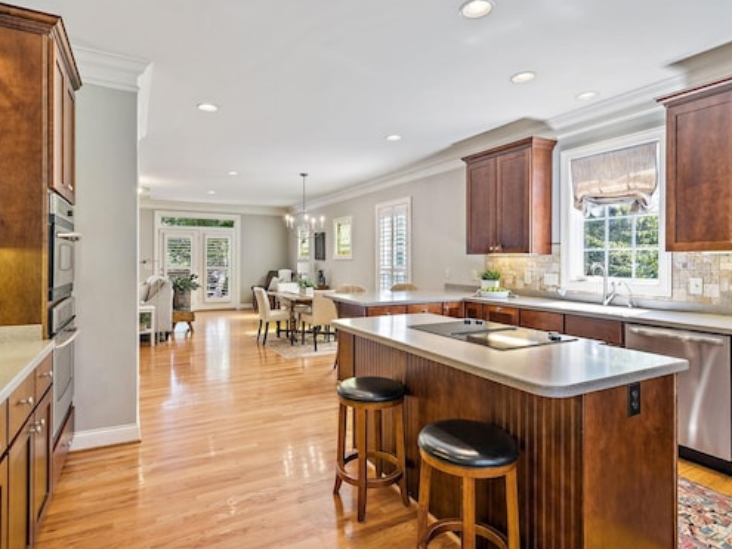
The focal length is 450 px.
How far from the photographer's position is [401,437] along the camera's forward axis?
233 centimetres

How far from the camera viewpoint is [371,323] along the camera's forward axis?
270 cm

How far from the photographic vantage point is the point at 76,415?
298cm

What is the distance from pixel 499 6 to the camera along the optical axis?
239cm

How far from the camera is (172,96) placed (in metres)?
3.67

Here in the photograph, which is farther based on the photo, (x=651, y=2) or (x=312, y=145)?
(x=312, y=145)

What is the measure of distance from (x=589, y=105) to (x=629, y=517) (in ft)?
11.1

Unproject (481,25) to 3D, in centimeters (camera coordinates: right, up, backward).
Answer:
(66, 143, -258)

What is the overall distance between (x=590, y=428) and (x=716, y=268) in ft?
8.40

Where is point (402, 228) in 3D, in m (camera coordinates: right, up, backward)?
(0.55, 0.70, -6.84)

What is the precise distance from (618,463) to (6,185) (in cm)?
283

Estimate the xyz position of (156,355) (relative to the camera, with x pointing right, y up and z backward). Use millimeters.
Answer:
(-2715, -1044, -5839)

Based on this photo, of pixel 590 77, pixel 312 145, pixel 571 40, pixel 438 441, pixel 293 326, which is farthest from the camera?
pixel 293 326

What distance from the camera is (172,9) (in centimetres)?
236

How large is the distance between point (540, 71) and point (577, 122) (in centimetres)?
116

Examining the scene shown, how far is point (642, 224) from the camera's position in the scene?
3.84m

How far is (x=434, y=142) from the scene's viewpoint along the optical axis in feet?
17.2

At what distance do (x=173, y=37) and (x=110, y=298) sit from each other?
1.72m

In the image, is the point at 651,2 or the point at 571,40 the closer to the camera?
the point at 651,2

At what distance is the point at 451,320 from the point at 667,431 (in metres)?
1.25

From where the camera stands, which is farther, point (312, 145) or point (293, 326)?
point (293, 326)

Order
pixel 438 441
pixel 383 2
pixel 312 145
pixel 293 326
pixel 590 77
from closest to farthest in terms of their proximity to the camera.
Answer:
1. pixel 438 441
2. pixel 383 2
3. pixel 590 77
4. pixel 312 145
5. pixel 293 326

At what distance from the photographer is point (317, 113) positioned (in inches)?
163
